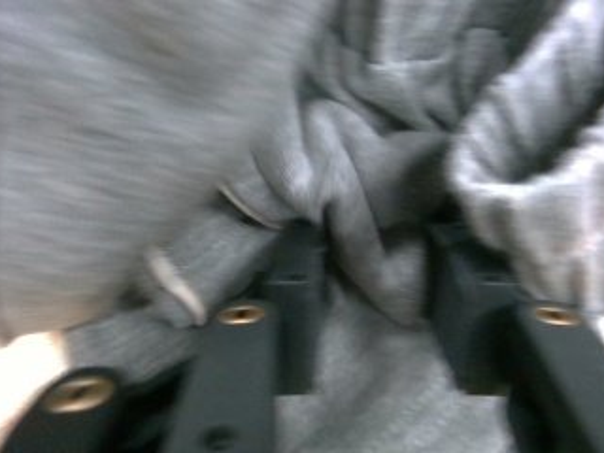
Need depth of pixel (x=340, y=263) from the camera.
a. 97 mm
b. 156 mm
a
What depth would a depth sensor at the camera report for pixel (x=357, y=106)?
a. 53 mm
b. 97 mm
b
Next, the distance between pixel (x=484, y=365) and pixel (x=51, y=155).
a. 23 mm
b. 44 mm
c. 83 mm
c
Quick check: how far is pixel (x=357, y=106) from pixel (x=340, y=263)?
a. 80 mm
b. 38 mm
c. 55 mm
b
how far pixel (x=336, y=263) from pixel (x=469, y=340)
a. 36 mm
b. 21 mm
a
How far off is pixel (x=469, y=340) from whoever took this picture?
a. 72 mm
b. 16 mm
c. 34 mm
a
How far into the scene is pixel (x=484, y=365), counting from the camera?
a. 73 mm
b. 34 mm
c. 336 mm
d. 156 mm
a
